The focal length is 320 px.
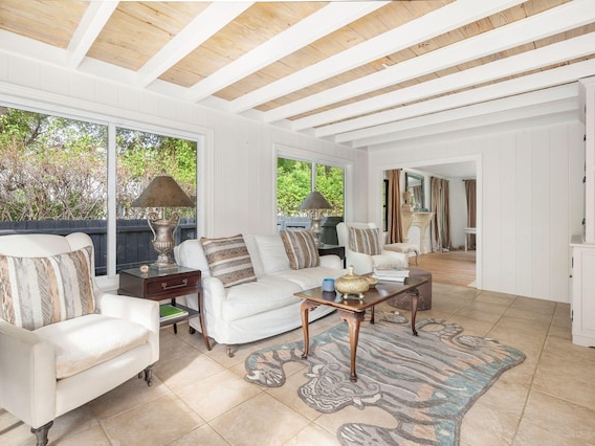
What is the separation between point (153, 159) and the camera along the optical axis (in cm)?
331

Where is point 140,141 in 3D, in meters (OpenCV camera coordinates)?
(-1.58, -0.82, 3.22)

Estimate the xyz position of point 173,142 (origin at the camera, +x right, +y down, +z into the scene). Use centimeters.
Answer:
(-134, -87, 347)

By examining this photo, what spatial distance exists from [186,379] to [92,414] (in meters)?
0.56

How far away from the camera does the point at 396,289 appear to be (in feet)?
8.81

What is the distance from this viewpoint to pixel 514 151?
4.60 meters

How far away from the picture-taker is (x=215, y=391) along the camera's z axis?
207cm

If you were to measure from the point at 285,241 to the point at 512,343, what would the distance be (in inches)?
92.5

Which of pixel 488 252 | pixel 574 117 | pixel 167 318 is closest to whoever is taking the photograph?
pixel 167 318

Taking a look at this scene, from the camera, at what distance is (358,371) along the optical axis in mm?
2314

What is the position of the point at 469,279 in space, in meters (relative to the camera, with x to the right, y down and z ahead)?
(2.96, 0.96, 5.63)

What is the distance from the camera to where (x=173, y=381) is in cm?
218

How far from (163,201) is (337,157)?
348 cm

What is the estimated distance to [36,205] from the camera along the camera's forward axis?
261 centimetres

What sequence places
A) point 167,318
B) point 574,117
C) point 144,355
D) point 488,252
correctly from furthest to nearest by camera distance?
point 488,252
point 574,117
point 167,318
point 144,355

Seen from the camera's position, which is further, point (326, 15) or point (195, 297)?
point (195, 297)

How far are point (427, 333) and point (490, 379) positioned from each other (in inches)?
32.4

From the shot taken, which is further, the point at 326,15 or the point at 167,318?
the point at 167,318

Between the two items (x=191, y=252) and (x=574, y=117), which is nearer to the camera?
(x=191, y=252)

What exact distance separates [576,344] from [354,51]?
3.12 metres

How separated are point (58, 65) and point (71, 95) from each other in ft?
0.76

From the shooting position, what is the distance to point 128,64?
283cm

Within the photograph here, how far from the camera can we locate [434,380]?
2.19m
